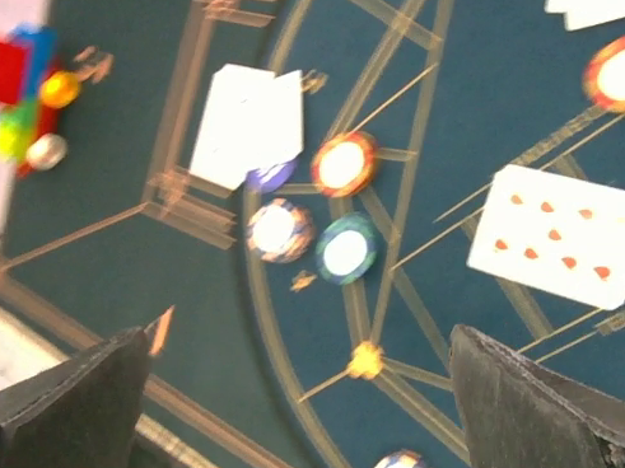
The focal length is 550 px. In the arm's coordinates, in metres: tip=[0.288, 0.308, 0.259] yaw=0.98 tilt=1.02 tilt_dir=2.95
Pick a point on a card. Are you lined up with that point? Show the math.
Card: pixel (567, 228)
Spot straight below the gripper: (499, 340)
Offset right in the picture ≈ 0.043 m
Offset up in the picture ≈ 0.067 m
Picture right, in the arm's axes = (cos(yaw), sin(yaw)) = (cos(0.98), sin(0.98)) = (0.557, 0.830)
Picture up, in the arm's axes = (-sin(yaw), cos(yaw)) = (-0.830, 0.557)
Move = offset right × picture right + offset up × picture up = 0.043 × (0.557, 0.830) + 0.067 × (-0.830, 0.557) = (-0.032, 0.073) m
Goal = tip + move = (0.288, 0.308) + (-0.032, 0.073) = (0.256, 0.381) m
Length of the move = √((-0.032)² + 0.073²) = 0.080 m
Lined up (within 0.02 m)? 0.080 ≥ 0.02, so no
